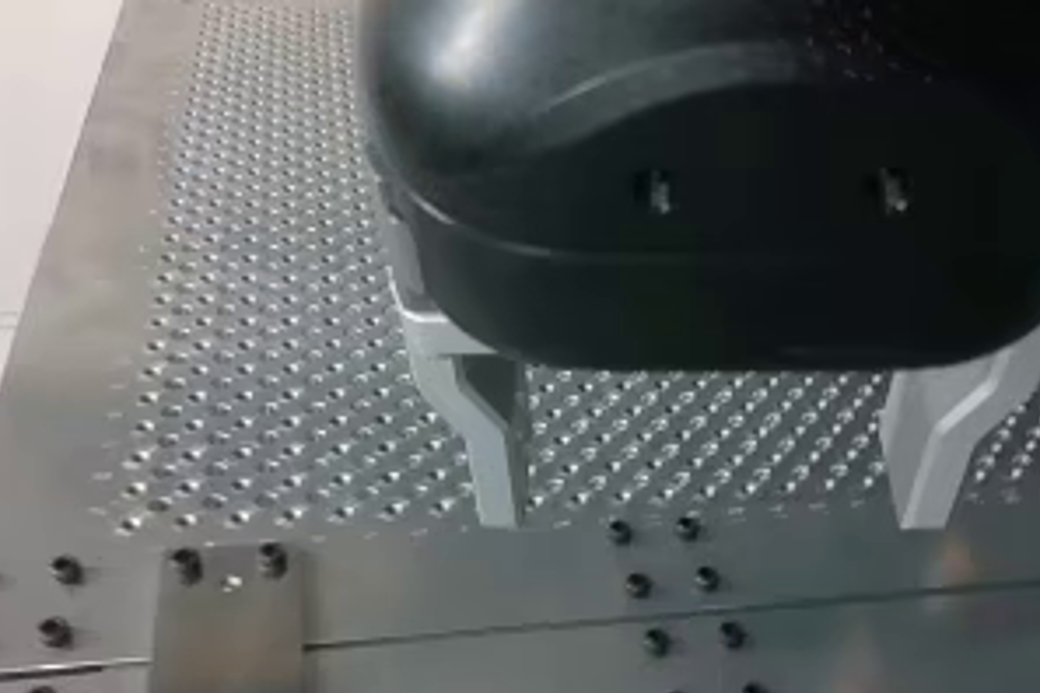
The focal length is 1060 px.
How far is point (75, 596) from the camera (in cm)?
38.7
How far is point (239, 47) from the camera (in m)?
0.786
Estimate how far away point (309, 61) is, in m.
0.786
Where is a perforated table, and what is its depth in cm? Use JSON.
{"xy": [232, 264], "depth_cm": 56.8}
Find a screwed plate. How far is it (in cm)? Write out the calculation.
Location: (225, 652)
Edges: (152, 657), (299, 662)
Size in pixels = √((299 − 152)² + (662 − 657)²) = 147 px
Actual size ≈ 4.9 cm
Distance = focal length × actual size ÷ size in pixels = 1060 × 4.9 ÷ 147 = 35.3 cm
